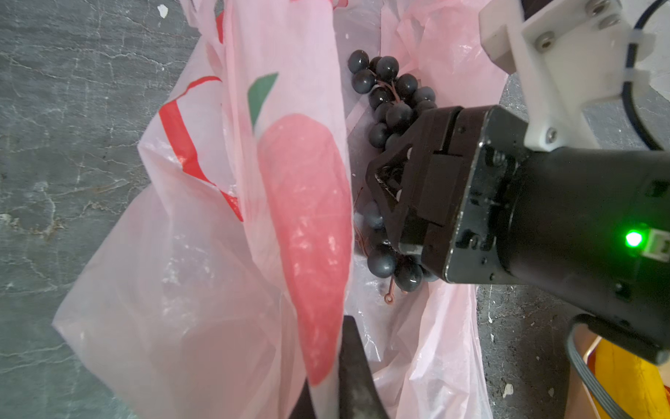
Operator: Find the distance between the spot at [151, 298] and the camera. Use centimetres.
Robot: 13.8
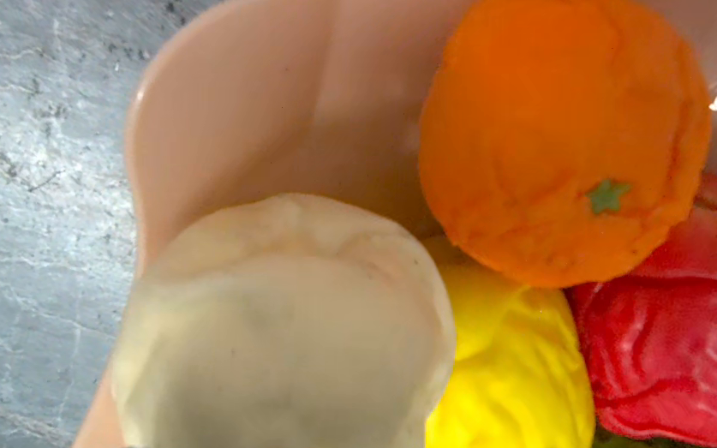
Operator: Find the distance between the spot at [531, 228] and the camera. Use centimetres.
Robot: 12.4
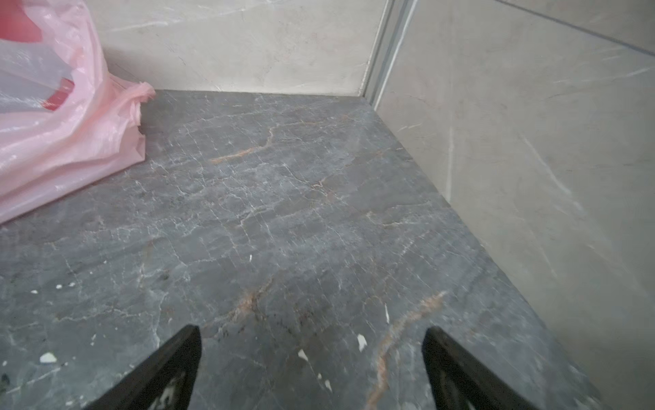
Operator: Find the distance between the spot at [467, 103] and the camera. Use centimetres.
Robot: 32.9
